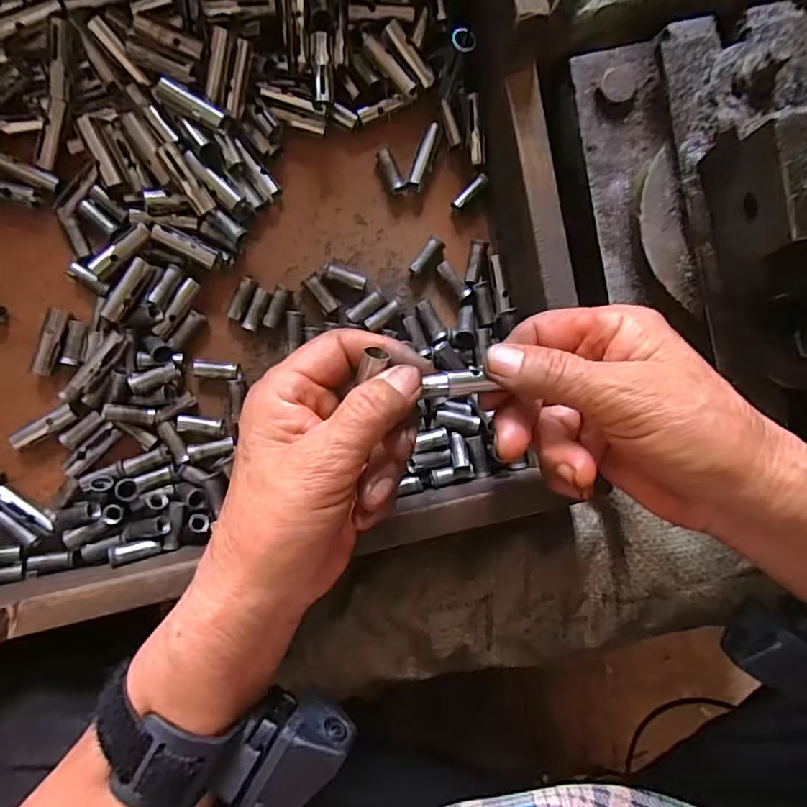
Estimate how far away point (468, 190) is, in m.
0.32
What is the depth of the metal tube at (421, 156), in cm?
31.6
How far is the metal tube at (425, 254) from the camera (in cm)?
31.8
